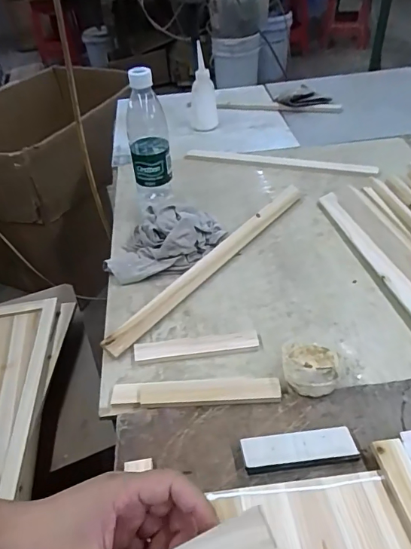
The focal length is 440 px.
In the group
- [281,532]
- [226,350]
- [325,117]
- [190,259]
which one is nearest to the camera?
[281,532]

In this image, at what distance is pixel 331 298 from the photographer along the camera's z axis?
1.986ft

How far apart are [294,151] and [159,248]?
1.407 feet

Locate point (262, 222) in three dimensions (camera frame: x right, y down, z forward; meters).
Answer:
(0.093, -0.083, 0.728)

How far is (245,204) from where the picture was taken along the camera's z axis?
803 millimetres

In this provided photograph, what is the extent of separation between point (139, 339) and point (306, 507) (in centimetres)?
28.6

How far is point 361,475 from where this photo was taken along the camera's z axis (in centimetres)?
39.9

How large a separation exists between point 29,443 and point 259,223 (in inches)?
21.89

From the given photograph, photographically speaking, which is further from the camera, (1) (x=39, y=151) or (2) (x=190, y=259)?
(1) (x=39, y=151)

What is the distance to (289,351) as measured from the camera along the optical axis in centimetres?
50.5

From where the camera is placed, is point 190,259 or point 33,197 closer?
point 190,259

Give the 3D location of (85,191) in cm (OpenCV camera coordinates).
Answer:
(-39.1, -26.5, 145.4)

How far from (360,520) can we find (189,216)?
46.6 cm

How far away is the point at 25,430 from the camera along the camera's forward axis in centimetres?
76.3

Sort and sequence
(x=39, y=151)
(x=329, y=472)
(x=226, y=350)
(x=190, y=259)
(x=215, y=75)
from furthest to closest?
(x=215, y=75) → (x=39, y=151) → (x=190, y=259) → (x=226, y=350) → (x=329, y=472)

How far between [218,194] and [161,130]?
158 millimetres

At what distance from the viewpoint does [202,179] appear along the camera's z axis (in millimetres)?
847

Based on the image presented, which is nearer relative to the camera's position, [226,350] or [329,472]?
[329,472]

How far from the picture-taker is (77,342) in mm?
911

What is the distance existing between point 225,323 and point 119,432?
0.20m

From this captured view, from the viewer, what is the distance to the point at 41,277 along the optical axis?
1.55 meters

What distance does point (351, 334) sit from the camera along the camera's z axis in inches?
21.91

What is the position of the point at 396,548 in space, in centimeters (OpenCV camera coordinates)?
(16.2, 23.2, 34.7)
